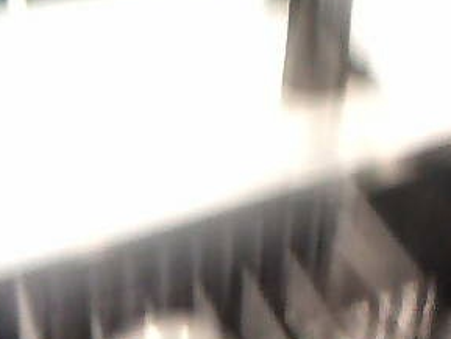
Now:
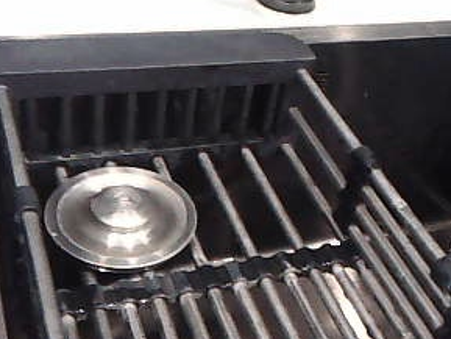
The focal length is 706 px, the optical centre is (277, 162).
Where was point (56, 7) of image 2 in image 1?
[61, 153]
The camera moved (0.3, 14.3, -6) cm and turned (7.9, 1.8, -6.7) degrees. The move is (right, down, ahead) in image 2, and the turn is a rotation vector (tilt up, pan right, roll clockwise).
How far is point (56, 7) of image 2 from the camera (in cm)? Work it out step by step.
In image 1: (61, 153)
Lens distortion: small
Corrected for the turn = (61, 153) rotated by (-7.9, -1.8, 6.7) degrees = (32, 224)
Parallax in y = 224 - 7 = 217 px
Pixels from centre = 224 - 162 = 62 px
Depth = (focal length · move down - pixels from centre · move ahead) / parallax = (706 · 14.3 - 62 · (-6)) / 217 = (10095.8 - (-372)) / 217 = 10467.8 / 217 = 48.2 cm
